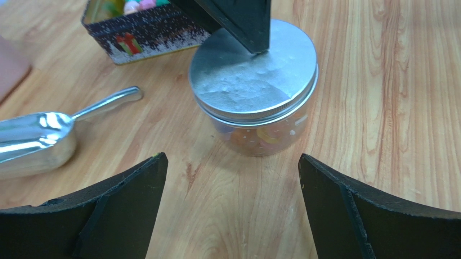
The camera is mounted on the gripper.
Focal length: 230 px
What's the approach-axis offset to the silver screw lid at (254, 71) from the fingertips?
0.040 metres
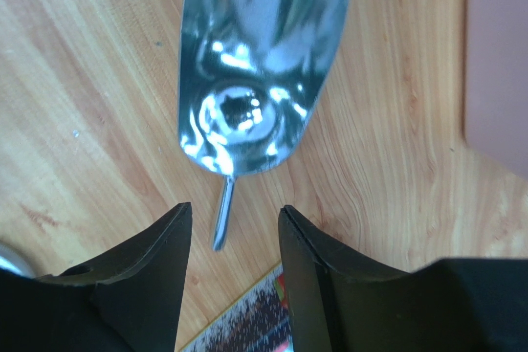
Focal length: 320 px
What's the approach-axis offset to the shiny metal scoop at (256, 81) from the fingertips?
0.043 metres
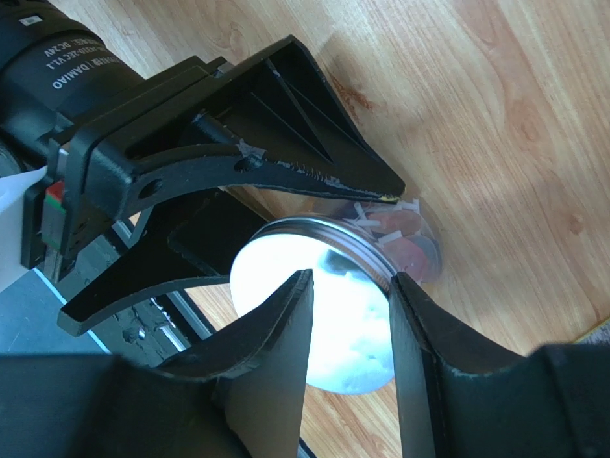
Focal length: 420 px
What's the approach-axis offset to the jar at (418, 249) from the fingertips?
0.031 metres
